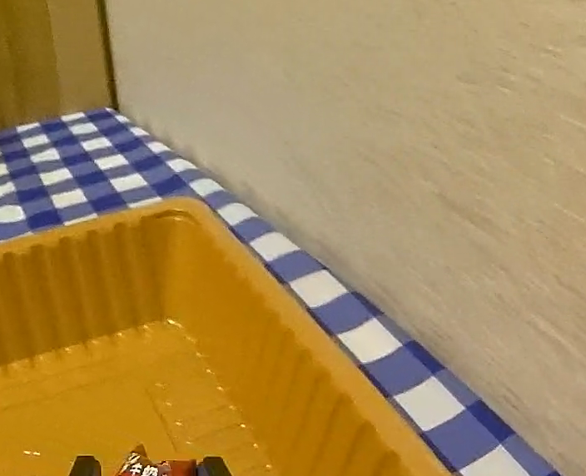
> I need to know: is point (271, 135) over 30 cm from the camera?
yes
> From the camera's point of view, how much farther is point (169, 299) than point (575, 15)? I need it in centimetres.
around 14.4 cm
> Does point (200, 148) or point (212, 341) sit farther from the camera?
point (200, 148)
